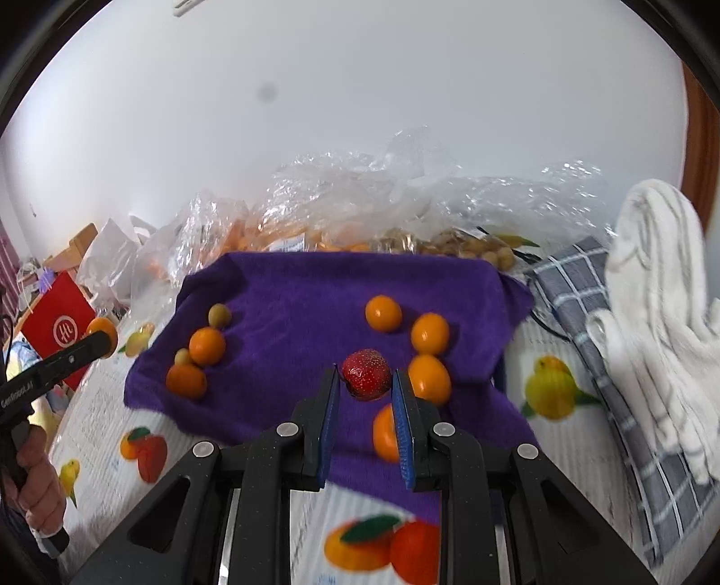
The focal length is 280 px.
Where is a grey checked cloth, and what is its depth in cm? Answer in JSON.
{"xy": [576, 279], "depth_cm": 21.1}
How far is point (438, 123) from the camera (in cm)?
28.4
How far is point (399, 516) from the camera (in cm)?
14.0
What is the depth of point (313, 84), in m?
0.27
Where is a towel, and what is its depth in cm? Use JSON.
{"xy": [297, 292], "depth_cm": 30.9}
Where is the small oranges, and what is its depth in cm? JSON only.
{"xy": [429, 333], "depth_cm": 21.3}
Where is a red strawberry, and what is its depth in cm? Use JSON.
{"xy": [366, 375], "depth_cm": 11.5}
